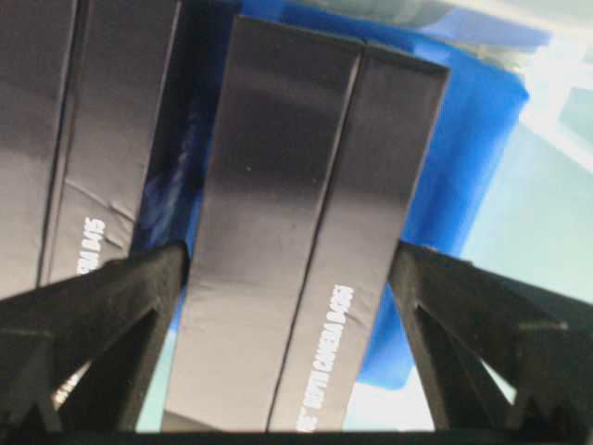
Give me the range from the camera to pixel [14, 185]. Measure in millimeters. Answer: Roughly 158 millimeters.
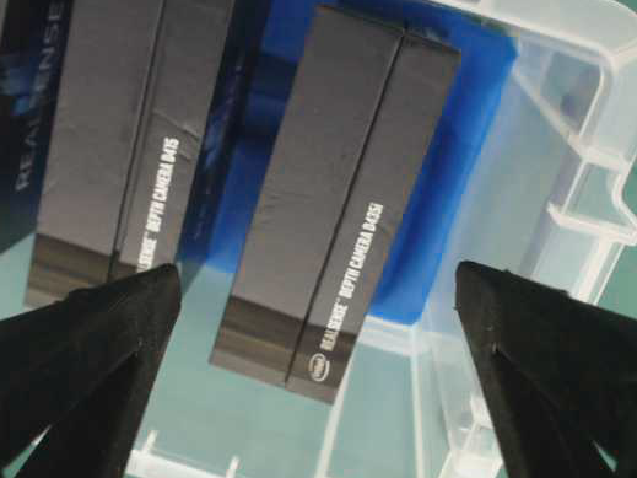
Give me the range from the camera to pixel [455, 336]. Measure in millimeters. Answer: Roughly 330 millimeters.
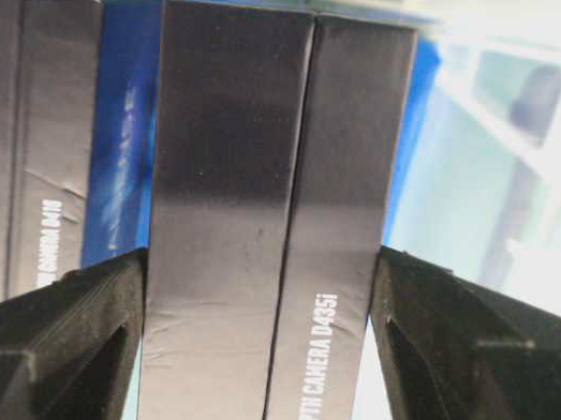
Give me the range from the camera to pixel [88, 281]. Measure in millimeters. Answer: Roughly 123 millimeters.
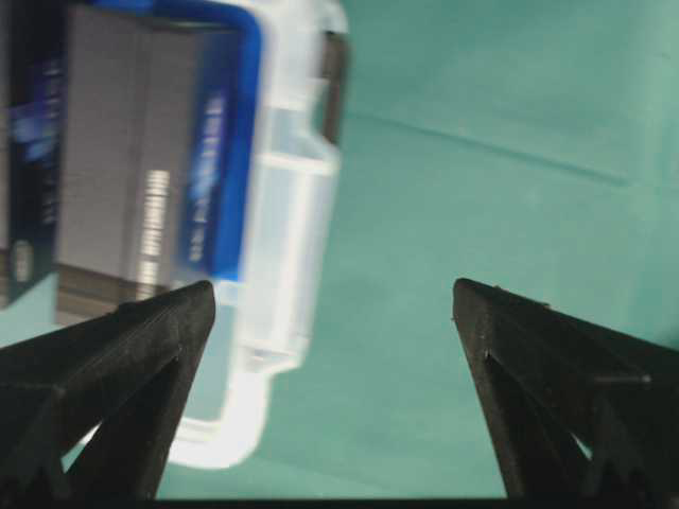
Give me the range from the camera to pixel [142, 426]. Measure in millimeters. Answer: Roughly 124 millimeters.
